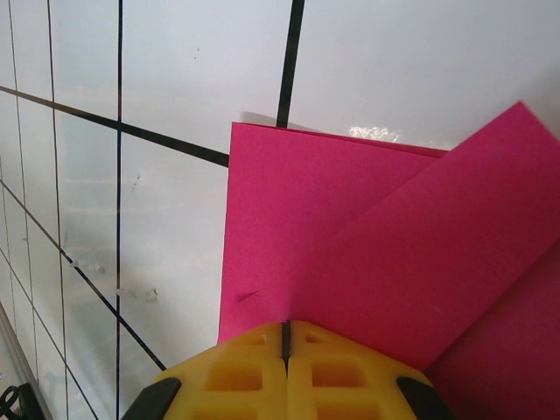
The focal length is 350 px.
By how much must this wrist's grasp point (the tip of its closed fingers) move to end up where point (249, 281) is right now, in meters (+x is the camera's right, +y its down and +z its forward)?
(-0.011, -0.014, 0.010)

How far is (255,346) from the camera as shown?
7.6 cm

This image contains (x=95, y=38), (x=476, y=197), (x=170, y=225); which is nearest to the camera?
(x=476, y=197)

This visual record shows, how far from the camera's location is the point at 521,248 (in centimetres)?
5.7

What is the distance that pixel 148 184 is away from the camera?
14.4cm

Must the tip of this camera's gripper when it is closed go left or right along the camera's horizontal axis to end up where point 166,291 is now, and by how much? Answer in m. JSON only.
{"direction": "left", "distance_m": 0.049}

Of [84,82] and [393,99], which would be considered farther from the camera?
[84,82]

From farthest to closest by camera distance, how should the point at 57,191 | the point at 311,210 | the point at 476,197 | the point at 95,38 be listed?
1. the point at 57,191
2. the point at 95,38
3. the point at 311,210
4. the point at 476,197

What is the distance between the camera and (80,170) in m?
0.198

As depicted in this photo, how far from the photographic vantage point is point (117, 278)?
17.9 cm

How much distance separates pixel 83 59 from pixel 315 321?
178 millimetres

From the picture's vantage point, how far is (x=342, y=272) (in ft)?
0.263

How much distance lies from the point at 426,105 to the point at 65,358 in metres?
0.324

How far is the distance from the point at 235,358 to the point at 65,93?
20.3cm

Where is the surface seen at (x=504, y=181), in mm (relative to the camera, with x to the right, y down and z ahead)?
(37, -5, 57)

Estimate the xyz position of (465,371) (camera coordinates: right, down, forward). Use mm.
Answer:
(36, 31, 66)

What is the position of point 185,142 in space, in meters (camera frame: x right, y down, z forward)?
(-0.033, -0.025, 0.121)

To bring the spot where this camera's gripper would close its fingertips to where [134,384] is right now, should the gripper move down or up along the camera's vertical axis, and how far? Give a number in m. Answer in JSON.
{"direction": "down", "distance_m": 0.056}

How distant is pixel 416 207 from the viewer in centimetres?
6.7

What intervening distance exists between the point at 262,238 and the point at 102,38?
0.131 metres

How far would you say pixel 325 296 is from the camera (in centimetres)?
8.4

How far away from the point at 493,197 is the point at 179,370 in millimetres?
65

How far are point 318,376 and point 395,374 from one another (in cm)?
1.6

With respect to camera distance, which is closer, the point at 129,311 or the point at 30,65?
the point at 129,311

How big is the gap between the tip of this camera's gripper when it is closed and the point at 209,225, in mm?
47

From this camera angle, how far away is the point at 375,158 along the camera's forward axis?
7.2 centimetres
